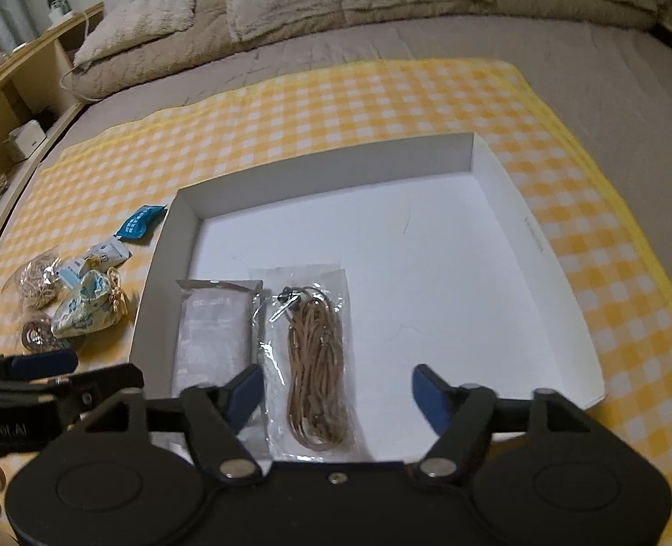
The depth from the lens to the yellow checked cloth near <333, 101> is 0.463 meters.
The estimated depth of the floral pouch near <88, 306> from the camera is 0.260 meters.
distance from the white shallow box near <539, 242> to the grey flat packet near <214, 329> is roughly 0.256 meters
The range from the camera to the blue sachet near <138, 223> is 0.371 meters.
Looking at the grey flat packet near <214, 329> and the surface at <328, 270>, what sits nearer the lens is the grey flat packet near <214, 329>.
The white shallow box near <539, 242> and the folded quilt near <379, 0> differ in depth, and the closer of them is the white shallow box.
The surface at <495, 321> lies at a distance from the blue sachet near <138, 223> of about 0.403 meters.
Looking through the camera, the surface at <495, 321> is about 0.240 meters away.
